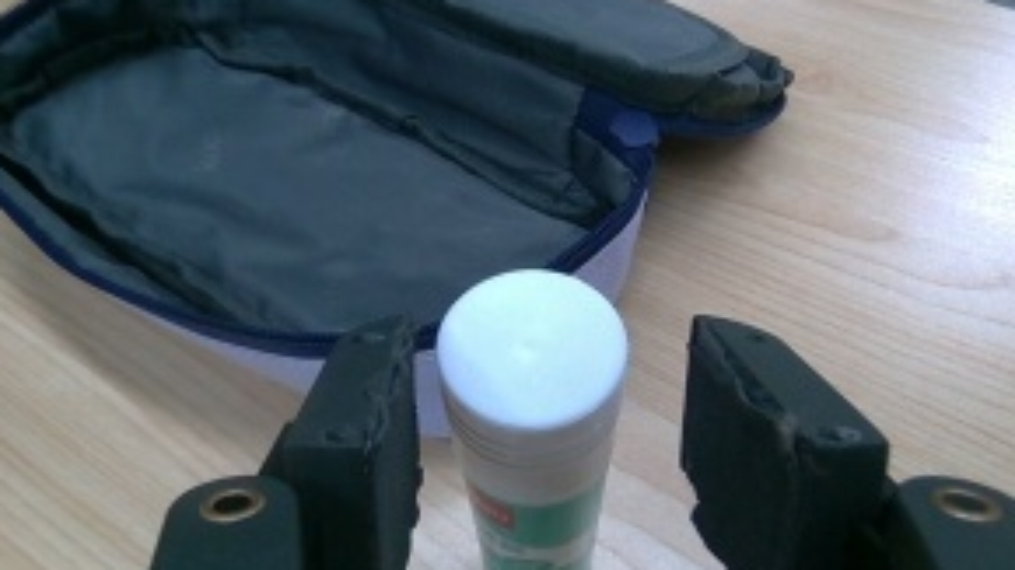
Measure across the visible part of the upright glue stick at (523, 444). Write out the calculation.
Physical size ≈ 1.9 cm
Edges: (456, 444), (610, 444)
Size in pixels = 610 − 456 = 154 px
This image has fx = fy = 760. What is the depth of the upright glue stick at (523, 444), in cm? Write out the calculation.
Distance = focal length × physical size / size in pixels = 760 × 1.9 / 154 = 9.4 cm
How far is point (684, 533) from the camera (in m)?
0.18
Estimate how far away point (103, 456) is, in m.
0.20
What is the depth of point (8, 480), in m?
0.20
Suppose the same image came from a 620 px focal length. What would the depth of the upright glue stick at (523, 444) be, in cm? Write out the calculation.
Distance = focal length × physical size / size in pixels = 620 × 1.9 / 154 = 7.6 cm
